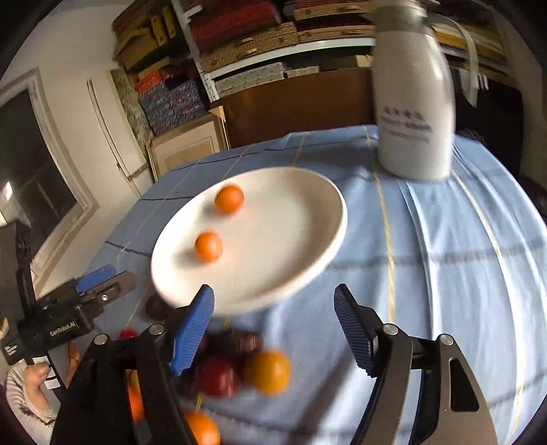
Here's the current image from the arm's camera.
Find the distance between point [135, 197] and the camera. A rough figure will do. Around 123cm.
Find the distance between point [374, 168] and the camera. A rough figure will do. Around 32cm.
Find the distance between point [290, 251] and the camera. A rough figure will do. Around 24cm.
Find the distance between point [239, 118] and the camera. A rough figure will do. Around 103cm.
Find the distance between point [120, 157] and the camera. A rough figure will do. Around 106cm.
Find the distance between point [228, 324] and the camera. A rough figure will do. Around 19cm.
